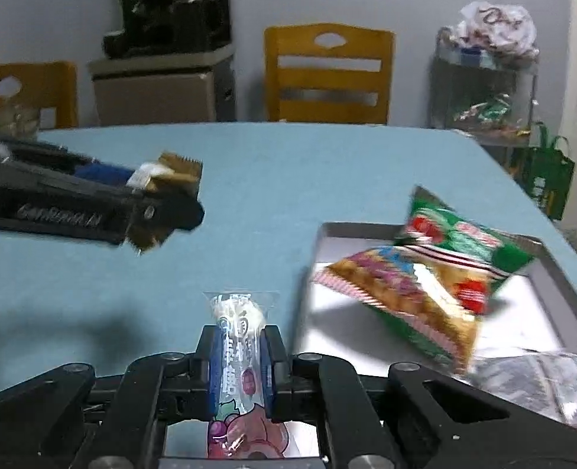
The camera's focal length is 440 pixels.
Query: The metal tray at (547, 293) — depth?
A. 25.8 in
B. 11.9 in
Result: B
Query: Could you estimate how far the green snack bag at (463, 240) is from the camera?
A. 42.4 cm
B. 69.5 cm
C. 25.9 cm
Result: C
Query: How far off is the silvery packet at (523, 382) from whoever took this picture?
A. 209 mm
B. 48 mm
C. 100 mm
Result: A
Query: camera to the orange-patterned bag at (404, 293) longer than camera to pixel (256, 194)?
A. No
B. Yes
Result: A
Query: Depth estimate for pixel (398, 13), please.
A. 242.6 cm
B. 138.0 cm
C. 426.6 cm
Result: B
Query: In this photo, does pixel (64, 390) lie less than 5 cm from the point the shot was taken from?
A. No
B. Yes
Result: A
